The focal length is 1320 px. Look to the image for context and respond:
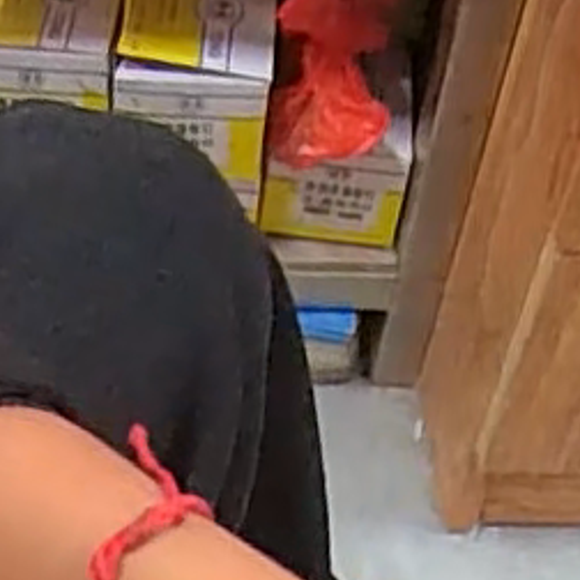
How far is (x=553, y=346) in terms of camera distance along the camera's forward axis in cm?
64.1

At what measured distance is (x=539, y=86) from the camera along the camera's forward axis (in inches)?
24.25

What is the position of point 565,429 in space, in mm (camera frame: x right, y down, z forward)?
(145, 73, 704)

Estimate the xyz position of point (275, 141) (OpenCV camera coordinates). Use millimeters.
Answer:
(-8, -81, 710)

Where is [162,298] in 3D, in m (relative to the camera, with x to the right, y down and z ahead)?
(-0.029, 0.002, 0.299)

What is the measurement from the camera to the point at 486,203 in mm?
707

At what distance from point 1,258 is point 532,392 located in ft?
1.432

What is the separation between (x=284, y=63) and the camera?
69.5cm

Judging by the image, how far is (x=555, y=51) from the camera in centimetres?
59.3

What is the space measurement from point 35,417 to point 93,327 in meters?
0.068

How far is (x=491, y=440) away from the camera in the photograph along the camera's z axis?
2.414 ft

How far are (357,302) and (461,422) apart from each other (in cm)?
10.1

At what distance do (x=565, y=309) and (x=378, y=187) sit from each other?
6.40 inches

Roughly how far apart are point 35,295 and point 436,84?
1.461 ft

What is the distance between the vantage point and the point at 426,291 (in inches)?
30.82

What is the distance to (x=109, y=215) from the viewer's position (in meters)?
0.299

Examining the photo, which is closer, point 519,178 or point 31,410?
point 31,410

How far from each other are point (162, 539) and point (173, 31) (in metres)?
0.486

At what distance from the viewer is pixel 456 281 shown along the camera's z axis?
2.467 ft
